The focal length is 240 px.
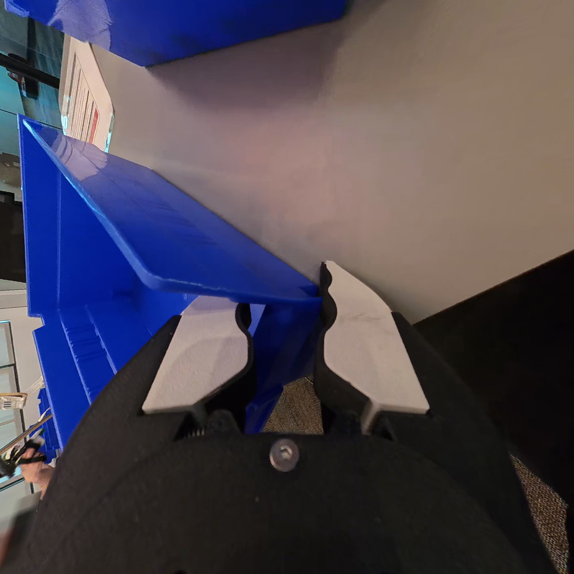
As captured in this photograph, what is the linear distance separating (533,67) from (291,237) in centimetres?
12.1

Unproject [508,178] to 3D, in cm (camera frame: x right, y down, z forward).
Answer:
(8.5, -4.1, 9.2)

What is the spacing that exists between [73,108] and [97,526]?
68.3 cm

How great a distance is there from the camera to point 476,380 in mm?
116

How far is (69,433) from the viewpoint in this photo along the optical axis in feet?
0.645

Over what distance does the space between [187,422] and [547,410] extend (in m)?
0.238

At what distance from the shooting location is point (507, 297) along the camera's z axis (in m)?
0.101

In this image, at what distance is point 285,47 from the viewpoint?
5.95 inches

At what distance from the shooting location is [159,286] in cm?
6.7

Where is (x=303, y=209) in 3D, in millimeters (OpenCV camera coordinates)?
(10, -49, 152)

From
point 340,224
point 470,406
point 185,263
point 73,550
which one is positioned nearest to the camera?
point 73,550

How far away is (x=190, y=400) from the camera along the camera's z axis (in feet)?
0.205

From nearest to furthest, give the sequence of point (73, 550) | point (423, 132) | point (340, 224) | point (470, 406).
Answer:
point (73, 550) < point (470, 406) < point (423, 132) < point (340, 224)

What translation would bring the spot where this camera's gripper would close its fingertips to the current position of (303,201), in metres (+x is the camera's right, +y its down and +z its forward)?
(0.011, -0.043, 0.009)

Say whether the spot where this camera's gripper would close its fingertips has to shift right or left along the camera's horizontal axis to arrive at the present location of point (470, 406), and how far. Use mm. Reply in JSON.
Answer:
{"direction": "right", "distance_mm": 47}

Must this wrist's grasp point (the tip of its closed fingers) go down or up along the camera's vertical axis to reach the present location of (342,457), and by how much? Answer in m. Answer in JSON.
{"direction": "down", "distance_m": 0.045}

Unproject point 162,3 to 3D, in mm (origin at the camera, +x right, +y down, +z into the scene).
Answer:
(-75, -170, 144)

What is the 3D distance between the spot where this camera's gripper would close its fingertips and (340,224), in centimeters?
4.0

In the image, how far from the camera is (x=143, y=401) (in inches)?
2.44

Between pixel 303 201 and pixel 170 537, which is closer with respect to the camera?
pixel 170 537

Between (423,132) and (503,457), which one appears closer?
(503,457)

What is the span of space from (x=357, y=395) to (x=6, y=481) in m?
4.973

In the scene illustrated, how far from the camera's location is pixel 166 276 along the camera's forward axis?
0.224 ft

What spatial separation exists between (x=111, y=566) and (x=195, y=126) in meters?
0.268

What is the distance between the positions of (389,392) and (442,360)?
0.023 m

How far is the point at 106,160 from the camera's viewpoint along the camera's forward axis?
0.630ft

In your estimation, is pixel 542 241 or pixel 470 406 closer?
pixel 470 406
